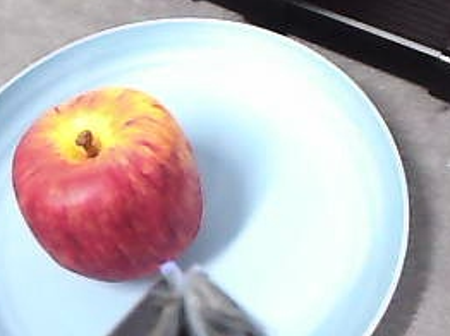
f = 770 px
Of the apple and the blue plate, which one is farther from the camera? Tell me briefly.
The blue plate is more distant.

Give me the width of the apple, please. Tell me briefly.
Best guess: 2.6 inches.

